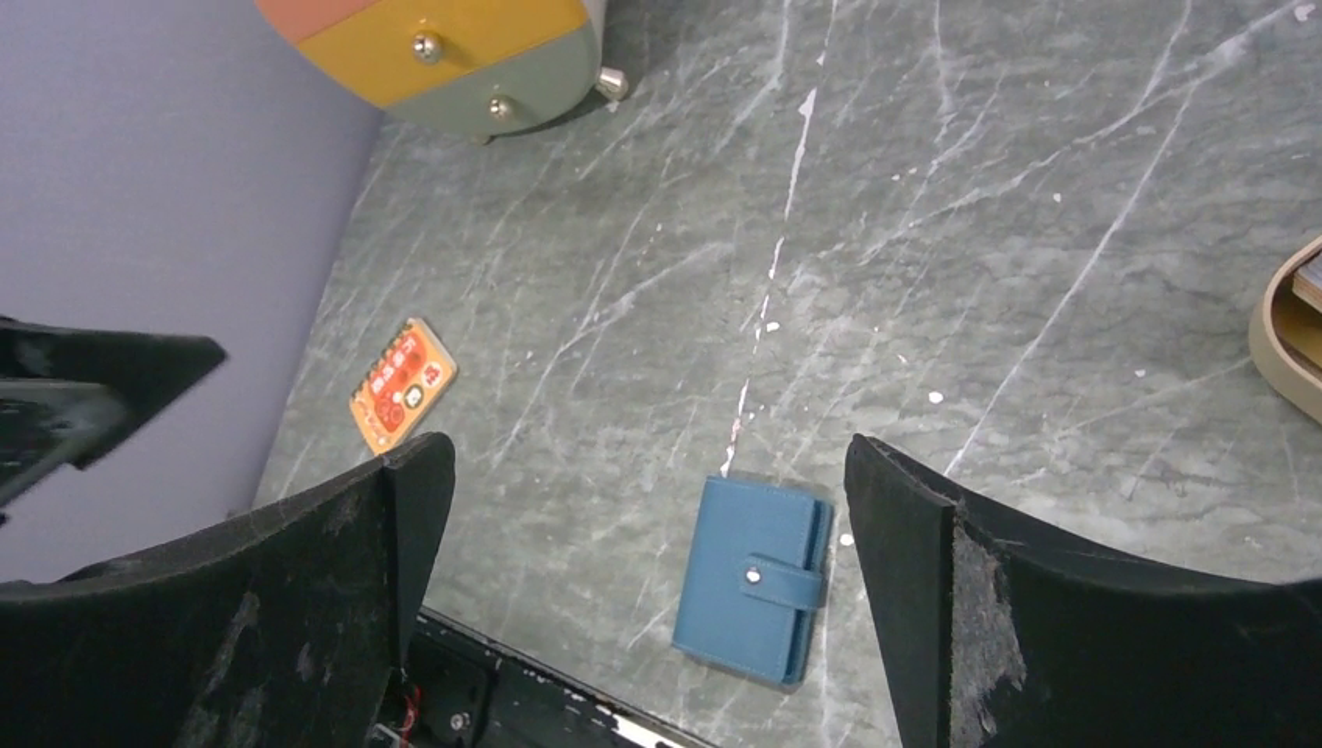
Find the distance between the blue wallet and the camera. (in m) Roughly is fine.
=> 0.38 m
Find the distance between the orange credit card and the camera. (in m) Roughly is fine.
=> 0.59 m
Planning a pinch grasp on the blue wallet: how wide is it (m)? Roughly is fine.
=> 0.08 m
